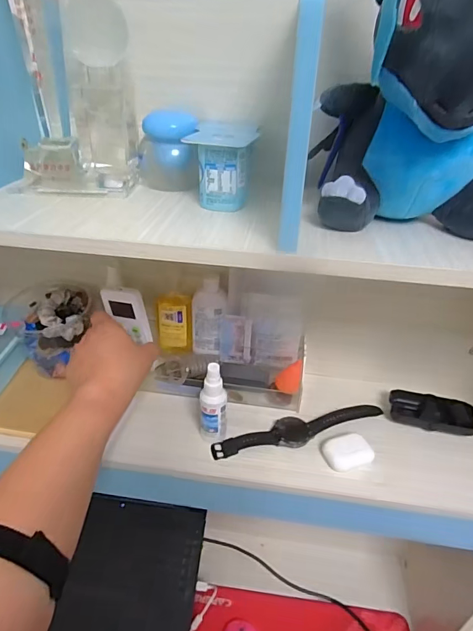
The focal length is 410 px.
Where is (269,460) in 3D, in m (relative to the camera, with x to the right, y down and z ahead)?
(0.042, 0.183, 0.514)

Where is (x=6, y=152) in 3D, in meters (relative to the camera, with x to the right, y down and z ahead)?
(-0.237, -0.168, 0.419)

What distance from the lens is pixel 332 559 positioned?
885mm

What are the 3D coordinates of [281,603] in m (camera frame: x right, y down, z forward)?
(0.090, 0.576, 0.813)

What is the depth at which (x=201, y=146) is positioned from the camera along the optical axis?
0.374 meters

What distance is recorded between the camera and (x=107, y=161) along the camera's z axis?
45.2cm

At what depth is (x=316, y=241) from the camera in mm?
343

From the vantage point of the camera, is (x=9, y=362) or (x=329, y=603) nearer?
(x=9, y=362)

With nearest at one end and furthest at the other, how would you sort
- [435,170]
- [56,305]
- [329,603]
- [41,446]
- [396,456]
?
[435,170] → [41,446] → [396,456] → [56,305] → [329,603]

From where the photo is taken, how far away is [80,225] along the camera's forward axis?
1.268 feet

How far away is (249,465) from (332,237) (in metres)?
0.307

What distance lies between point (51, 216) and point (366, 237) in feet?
0.965

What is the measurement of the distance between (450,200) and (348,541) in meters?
0.809

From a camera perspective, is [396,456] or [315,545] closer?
[396,456]

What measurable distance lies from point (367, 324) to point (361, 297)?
5.0 cm

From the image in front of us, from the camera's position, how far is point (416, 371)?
684 millimetres

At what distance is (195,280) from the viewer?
554mm

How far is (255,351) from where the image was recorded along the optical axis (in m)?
0.582

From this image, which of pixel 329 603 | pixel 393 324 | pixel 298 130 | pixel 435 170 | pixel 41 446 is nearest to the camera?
pixel 298 130

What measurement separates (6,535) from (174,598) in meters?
0.582

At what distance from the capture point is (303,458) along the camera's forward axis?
51.4cm

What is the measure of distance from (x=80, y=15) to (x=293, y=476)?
0.541 metres
